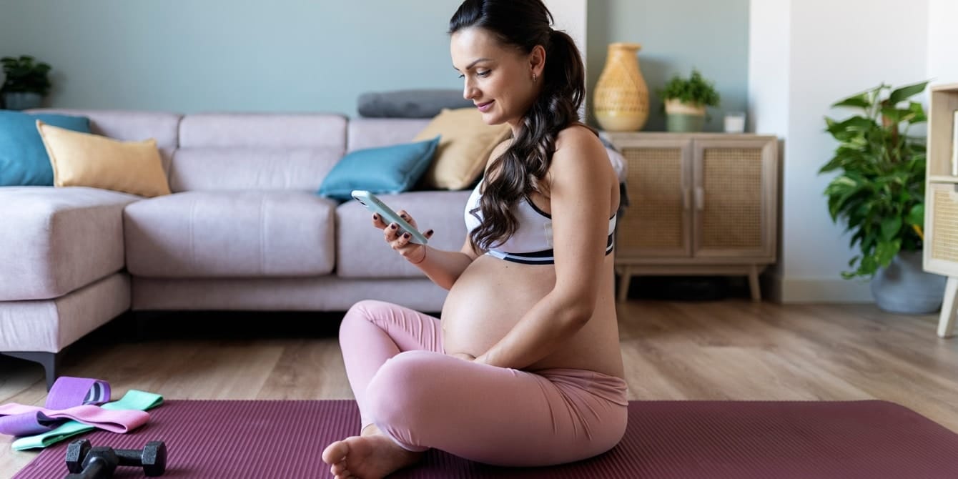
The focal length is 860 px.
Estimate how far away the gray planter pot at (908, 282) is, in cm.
348.6
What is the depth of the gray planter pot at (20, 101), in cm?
382.0
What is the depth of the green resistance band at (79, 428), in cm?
176.7
